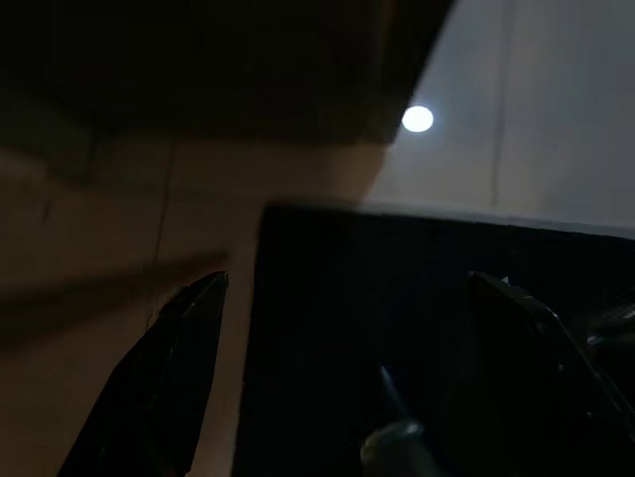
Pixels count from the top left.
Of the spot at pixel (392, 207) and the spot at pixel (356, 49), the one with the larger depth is the spot at pixel (392, 207).
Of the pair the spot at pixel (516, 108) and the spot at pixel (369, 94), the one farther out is the spot at pixel (516, 108).
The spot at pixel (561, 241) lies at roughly 59.1 centimeters from the camera.
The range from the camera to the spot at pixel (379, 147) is 61.9 centimeters.
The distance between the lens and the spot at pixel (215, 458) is 61.4 centimeters.
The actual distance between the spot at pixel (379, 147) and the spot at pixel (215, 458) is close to 54.6 centimeters.
